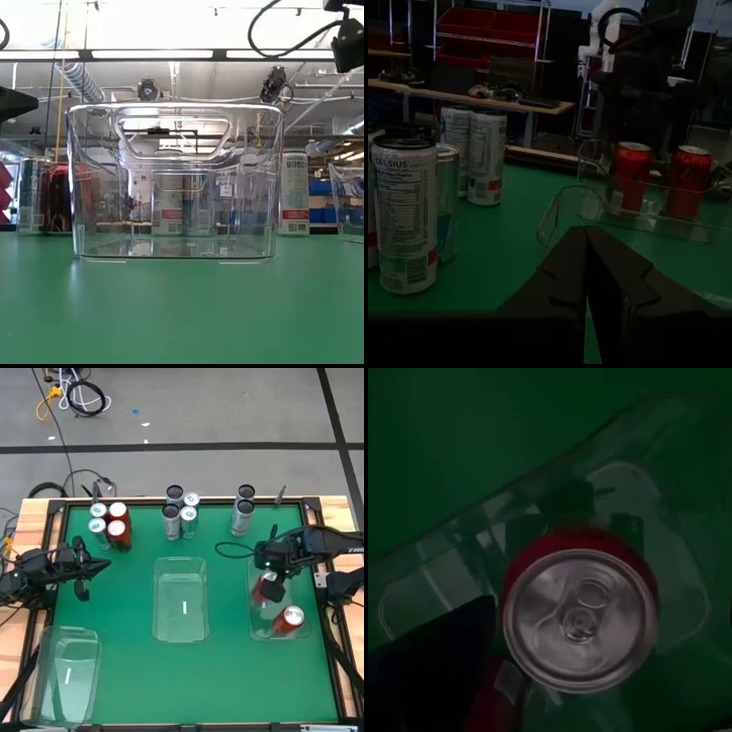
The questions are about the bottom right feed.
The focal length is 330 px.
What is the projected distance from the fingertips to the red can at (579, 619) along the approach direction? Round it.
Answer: Close to 2 cm.
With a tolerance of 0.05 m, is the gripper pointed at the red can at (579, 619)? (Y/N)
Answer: Y
